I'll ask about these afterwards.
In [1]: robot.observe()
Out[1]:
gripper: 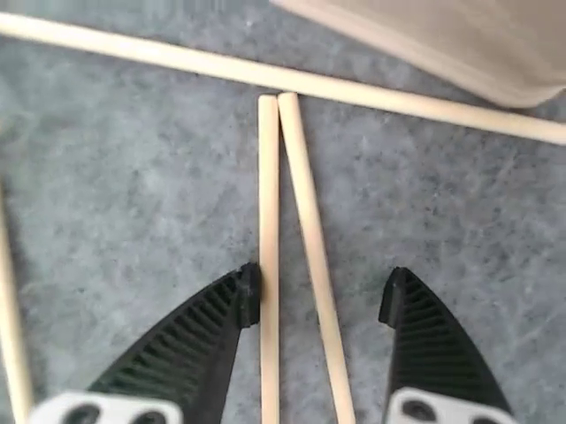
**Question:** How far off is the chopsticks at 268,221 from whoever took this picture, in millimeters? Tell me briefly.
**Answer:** Around 119 millimeters.

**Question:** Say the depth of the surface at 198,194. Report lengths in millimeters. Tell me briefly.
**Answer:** About 119 millimeters from the camera.

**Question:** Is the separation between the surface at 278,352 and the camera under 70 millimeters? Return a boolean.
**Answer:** False

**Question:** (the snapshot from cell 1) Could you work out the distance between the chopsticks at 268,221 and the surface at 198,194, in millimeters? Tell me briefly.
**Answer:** It comes to 22 millimeters.

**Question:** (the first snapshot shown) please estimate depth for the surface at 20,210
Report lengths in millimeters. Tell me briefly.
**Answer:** It's about 116 millimeters away.

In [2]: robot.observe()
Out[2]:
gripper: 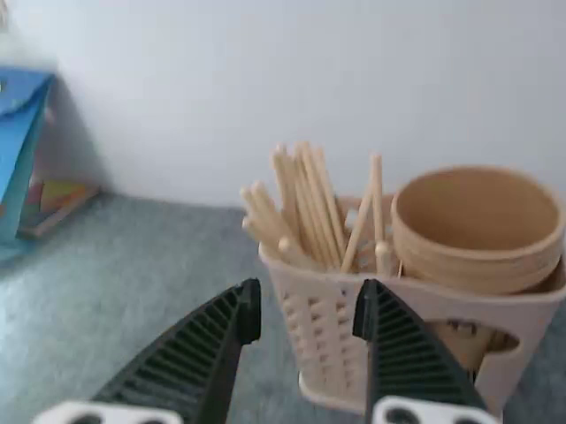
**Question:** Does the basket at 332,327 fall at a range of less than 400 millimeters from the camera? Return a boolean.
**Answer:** True

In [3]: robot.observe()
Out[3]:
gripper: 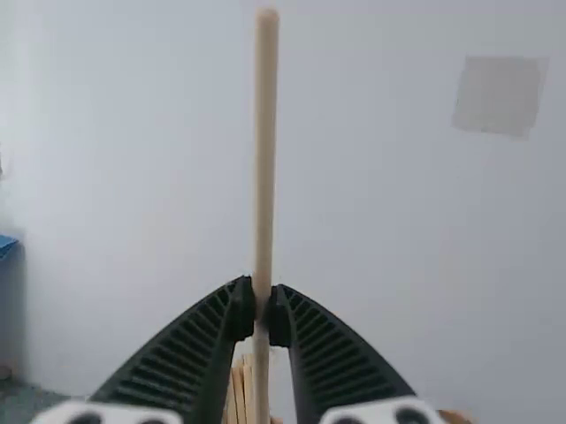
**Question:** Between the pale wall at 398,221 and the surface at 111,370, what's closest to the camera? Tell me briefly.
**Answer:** The pale wall at 398,221 sits closer.

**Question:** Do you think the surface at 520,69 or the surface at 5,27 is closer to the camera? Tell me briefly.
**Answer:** The surface at 520,69 is nearer the lens.

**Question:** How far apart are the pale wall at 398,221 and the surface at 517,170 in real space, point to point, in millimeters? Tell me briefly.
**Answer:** I get 95 millimeters.

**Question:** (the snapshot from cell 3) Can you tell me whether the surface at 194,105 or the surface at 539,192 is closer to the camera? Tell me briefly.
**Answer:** The surface at 539,192 sits closer.

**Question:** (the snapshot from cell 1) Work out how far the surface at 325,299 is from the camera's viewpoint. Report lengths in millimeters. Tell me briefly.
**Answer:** It's roughly 124 millimeters from the lens.

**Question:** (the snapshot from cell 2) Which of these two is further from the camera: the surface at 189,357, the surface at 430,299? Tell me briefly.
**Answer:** The surface at 430,299 is deeper.

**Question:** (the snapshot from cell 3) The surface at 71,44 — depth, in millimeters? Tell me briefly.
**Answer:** It's about 411 millimeters away.

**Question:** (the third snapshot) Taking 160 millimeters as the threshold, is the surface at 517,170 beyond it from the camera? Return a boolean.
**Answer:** True

